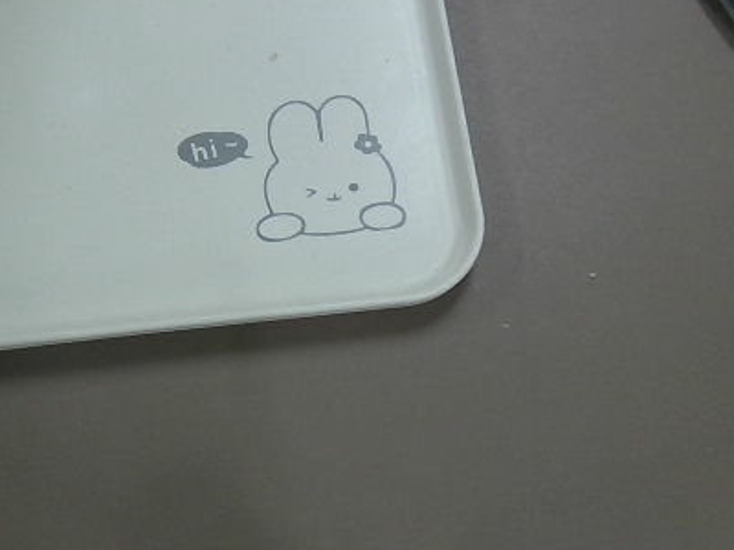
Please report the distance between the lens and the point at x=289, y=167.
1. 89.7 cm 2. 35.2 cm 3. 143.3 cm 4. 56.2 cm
2
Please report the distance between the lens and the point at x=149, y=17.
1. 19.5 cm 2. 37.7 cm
2
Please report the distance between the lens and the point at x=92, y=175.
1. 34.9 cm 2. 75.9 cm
1
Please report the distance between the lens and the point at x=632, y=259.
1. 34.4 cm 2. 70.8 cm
1
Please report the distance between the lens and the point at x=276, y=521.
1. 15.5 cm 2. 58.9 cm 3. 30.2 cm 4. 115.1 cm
3
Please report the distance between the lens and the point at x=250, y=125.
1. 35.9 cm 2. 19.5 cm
1
